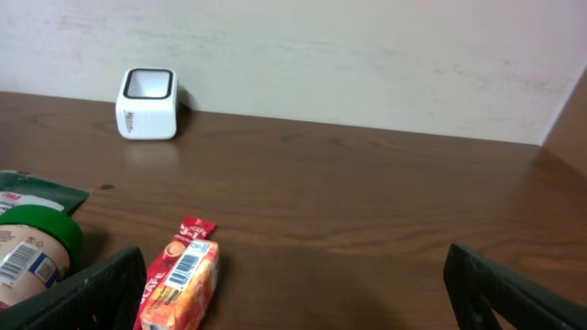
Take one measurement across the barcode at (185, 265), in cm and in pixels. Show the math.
Real span ≈ 2.2 cm
Edge pixels: (177, 282), (190, 255)
Span in the image = √((190 − 177)² + (282 − 255)²) = 30 px
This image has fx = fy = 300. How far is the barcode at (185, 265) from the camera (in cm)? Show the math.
Distance = focal length × real span / span in the image = 300 × 2.2 / 30 = 22.0 cm
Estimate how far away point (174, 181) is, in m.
0.390
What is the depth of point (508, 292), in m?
0.068
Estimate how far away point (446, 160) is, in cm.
52.4
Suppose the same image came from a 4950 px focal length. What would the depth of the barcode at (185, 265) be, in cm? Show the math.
Distance = focal length × real span / span in the image = 4950 × 2.2 / 30 = 363.0 cm
